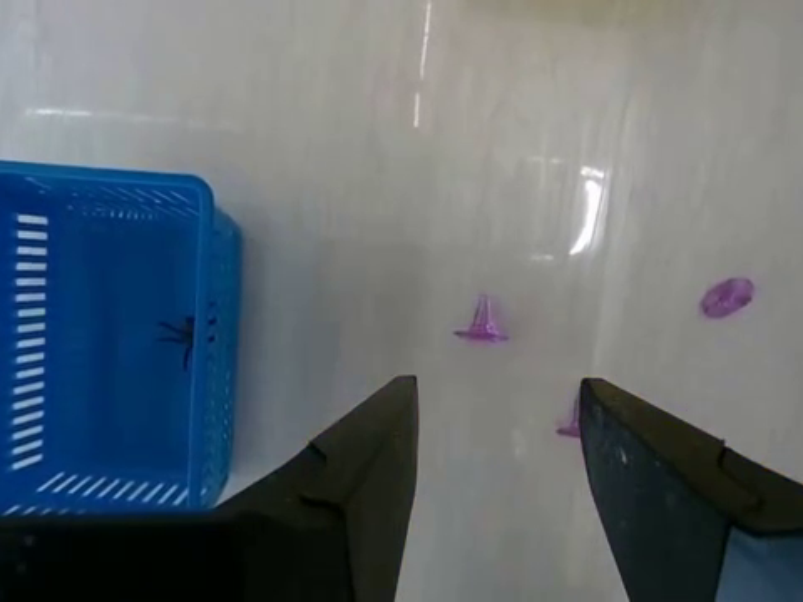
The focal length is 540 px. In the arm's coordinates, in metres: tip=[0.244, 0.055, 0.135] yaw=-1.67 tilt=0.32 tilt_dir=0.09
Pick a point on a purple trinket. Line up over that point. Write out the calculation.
Purple trinket: at (731, 293)
Where the gripper would land: (494, 335)
Error right in the picture: about 0.109 m
Error up in the picture: about 0.019 m
Picture right, in the arm's axes = (cos(yaw), sin(yaw)) = (cos(-1.67), sin(-1.67)) = (-0.099, -0.995)
Picture up, in the arm's axes = (-sin(yaw), cos(yaw)) = (0.995, -0.099)
Move = error right * picture right + error up * picture up = 0.109 * (-0.099, -0.995) + 0.019 * (0.995, -0.099) = (0.008, -0.110) m
Goal = tip + move = (0.244, 0.055) + (0.008, -0.110) = (0.252, -0.055) m
Length of the move = sqrt(0.008^2 + (-0.110)^2) = 0.110 m
Lined up before moving (within 0.02 m)? 0.110 >= 0.02, so no
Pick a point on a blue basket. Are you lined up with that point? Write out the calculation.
Blue basket: at (76, 256)
Where the gripper would land: (494, 335)
Error right in the picture: about -0.196 m
Error up in the picture: about 0.038 m
Picture right, in the arm's axes = (cos(yaw), sin(yaw)) = (cos(-1.67), sin(-1.67)) = (-0.099, -0.995)
Picture up, in the arm's axes = (-sin(yaw), cos(yaw)) = (0.995, -0.099)
Move = error right * picture right + error up * picture up = -0.196 * (-0.099, -0.995) + 0.038 * (0.995, -0.099) = (0.057, 0.191) m
Goal = tip + move = (0.244, 0.055) + (0.057, 0.191) = (0.301, 0.246) m
Length of the move = sqrt(0.057^2 + 0.191^2) = 0.199 m
Lined up (within 0.02 m)? 0.199 >= 0.02, so no
